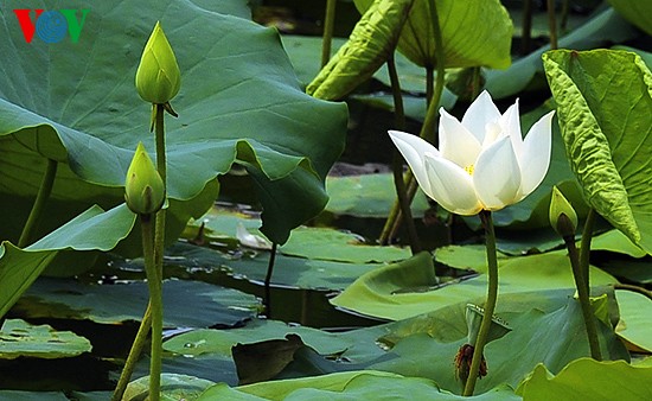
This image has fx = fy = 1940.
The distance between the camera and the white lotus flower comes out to 199 cm.
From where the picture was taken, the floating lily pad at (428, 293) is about 277 cm away.
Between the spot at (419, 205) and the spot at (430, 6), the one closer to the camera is the spot at (430, 6).
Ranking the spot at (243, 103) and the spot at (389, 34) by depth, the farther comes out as the spot at (389, 34).
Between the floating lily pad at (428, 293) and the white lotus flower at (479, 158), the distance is 80 cm.
